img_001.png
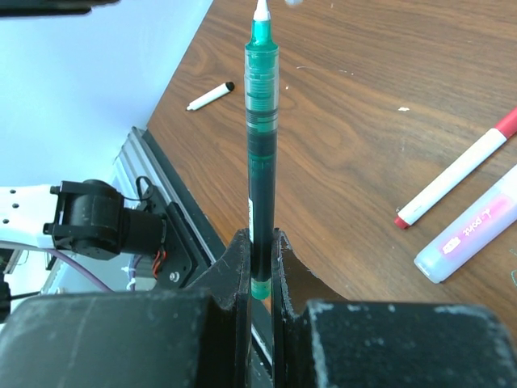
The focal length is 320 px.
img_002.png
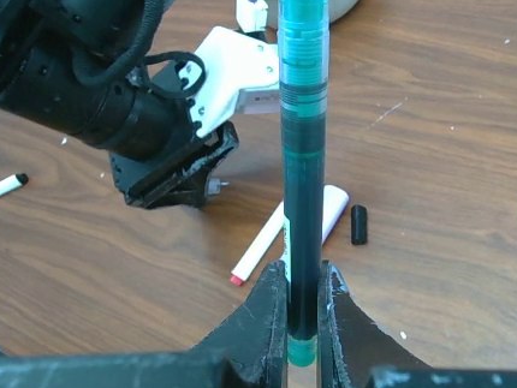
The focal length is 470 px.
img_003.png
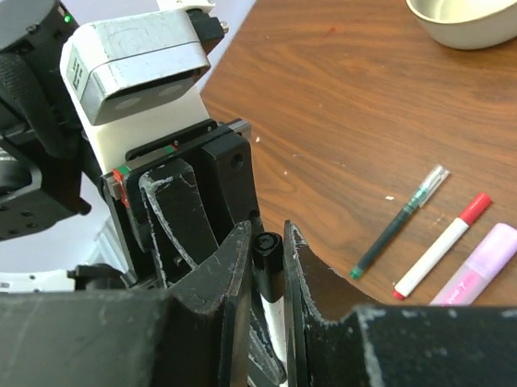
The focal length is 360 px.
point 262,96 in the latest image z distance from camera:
57.6 cm
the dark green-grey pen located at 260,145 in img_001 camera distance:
9.8 cm
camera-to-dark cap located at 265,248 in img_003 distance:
13.6 cm
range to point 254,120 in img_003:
56.7 cm
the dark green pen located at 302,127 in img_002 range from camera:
9.7 cm
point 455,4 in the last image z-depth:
39.6 cm
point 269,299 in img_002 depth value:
10.9 cm
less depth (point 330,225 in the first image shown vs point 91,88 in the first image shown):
Point 330,225 in the first image shown
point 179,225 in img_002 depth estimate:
44.7 cm
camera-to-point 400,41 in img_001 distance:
29.0 cm
